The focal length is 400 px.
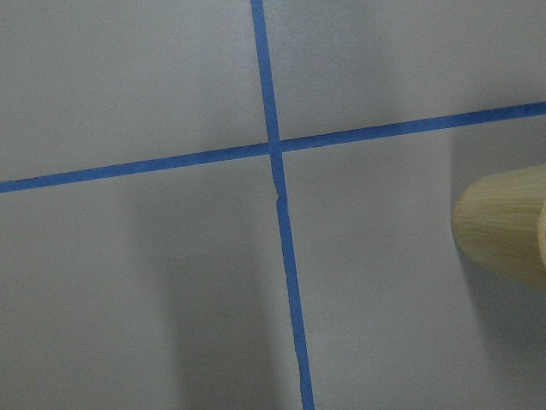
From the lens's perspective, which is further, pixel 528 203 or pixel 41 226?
pixel 41 226

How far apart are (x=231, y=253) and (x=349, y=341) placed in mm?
126

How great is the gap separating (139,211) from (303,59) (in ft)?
0.64

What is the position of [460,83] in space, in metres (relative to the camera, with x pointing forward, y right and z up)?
(0.324, 0.153, 0.099)

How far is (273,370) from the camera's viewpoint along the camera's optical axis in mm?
348

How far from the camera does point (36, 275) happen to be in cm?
36.6

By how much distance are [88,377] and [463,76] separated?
0.42 metres

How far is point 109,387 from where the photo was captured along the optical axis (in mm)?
363

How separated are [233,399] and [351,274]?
0.500 feet

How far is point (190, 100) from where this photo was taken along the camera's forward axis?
0.35m

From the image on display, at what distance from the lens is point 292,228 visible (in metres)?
0.34

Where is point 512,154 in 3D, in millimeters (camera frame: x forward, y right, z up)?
(323, 195, 41)

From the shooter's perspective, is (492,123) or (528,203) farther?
(492,123)

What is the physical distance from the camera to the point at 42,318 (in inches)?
14.44

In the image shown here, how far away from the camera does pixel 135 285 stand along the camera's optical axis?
1.172 ft

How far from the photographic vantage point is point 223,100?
0.34m

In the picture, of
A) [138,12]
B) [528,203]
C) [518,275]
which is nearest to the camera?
[528,203]

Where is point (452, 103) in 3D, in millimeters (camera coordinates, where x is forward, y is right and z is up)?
(325, 147, 83)

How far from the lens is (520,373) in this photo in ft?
1.08

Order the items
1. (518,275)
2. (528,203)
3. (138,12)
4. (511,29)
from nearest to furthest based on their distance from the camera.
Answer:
(528,203), (518,275), (511,29), (138,12)

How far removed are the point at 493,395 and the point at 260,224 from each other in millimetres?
242

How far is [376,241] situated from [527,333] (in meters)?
0.14
